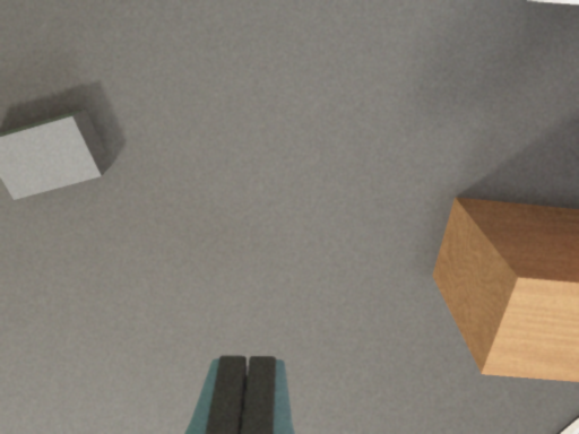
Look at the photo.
how far away is the point at [509, 9] from the block seen at [51, 155]
(Unit: meters) Answer in JSON. -> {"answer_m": 0.167}
Depth-wise, the point at [376, 255] or the point at [67, 399]: which comes first? Answer in JSON. -> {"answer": "point at [376, 255]"}
depth of the block seen at [51, 155]
(Unit: meters) Answer in JSON. -> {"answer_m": 0.170}
I'd like to know which is nearer the camera: the point at [27, 309] or the point at [60, 90]. Answer in JSON. -> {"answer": "point at [60, 90]"}
Of the two, the point at [95, 7] and the point at [154, 306], which one is farther back? Answer in JSON. -> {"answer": "point at [154, 306]"}
distance camera the point at [509, 9]
(Unit: meters) Answer in JSON. -> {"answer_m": 0.159}
